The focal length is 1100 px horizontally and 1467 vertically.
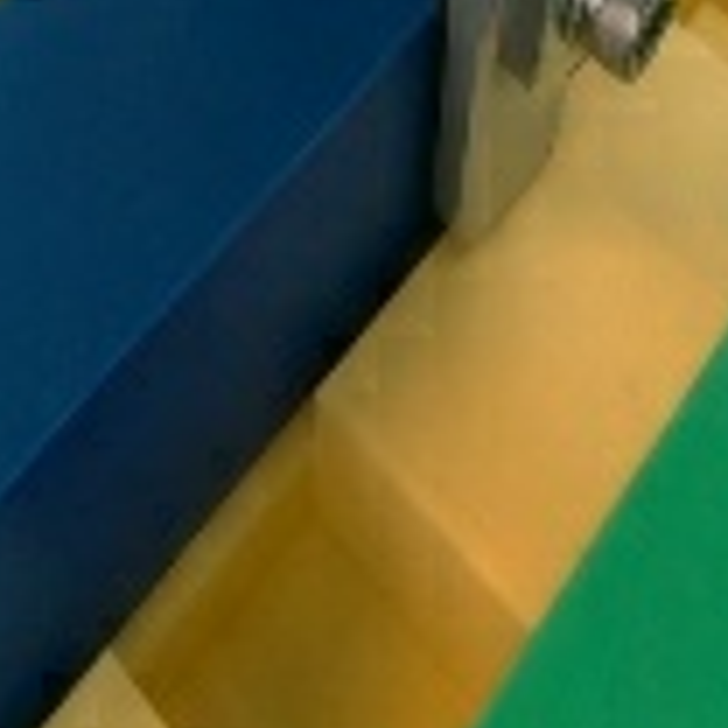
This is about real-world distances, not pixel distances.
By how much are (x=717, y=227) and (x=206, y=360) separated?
71mm

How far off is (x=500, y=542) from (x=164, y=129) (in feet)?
0.17

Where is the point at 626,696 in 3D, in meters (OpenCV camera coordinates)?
(0.021, 0.020, 0.091)

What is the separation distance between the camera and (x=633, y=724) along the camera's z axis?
0.09m

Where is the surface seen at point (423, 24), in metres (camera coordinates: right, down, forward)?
(0.006, -0.027, 0.115)

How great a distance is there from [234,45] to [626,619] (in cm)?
5.8

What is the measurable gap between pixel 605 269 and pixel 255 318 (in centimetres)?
5.0

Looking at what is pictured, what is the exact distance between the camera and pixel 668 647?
0.304ft

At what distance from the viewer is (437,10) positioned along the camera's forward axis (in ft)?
0.38

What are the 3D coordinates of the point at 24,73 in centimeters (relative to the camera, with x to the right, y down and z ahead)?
(-3.5, -2.3, 11.1)

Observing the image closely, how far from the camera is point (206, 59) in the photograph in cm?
11.2

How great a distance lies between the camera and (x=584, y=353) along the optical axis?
0.443ft

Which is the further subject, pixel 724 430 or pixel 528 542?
pixel 528 542

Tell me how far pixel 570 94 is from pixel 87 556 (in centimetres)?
8.2

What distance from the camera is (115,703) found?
116 millimetres

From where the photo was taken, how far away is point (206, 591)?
13.1 centimetres

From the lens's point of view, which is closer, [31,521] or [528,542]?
[31,521]

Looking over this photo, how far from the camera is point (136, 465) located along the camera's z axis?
0.11m

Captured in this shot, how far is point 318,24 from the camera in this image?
0.376 feet

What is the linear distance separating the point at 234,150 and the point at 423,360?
36 mm
